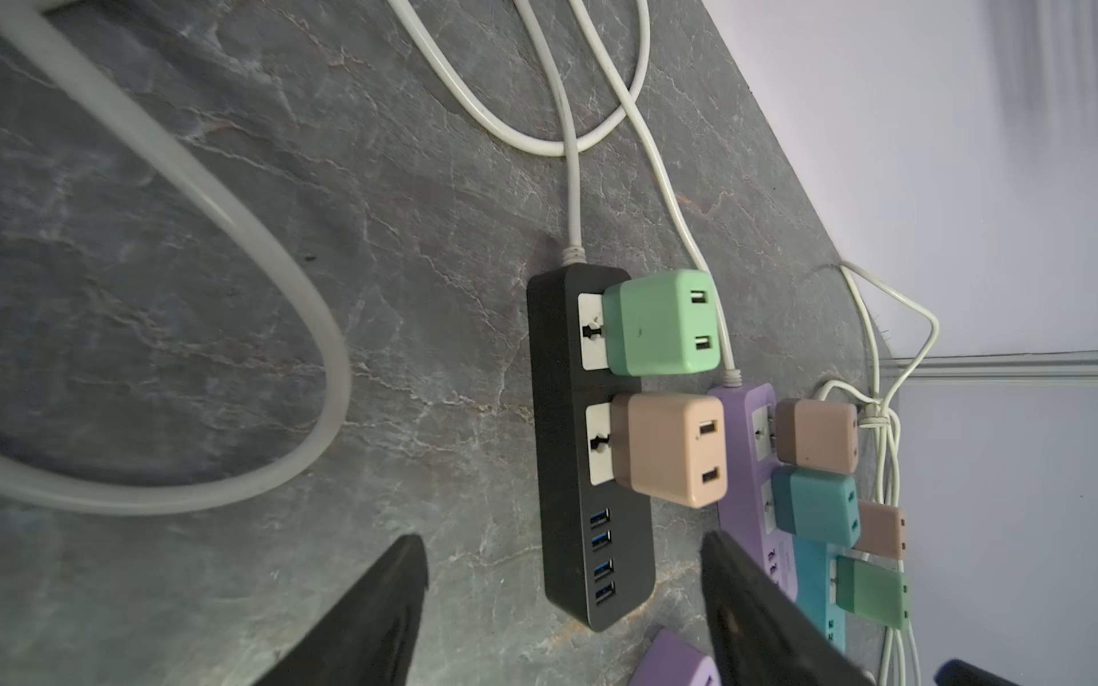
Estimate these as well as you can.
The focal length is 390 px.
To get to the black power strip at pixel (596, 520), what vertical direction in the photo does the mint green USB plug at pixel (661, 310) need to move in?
Down
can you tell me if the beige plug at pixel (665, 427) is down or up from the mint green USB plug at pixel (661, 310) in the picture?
Down
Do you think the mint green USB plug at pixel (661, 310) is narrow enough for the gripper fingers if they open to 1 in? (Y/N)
N
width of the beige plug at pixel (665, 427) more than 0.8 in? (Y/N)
Y
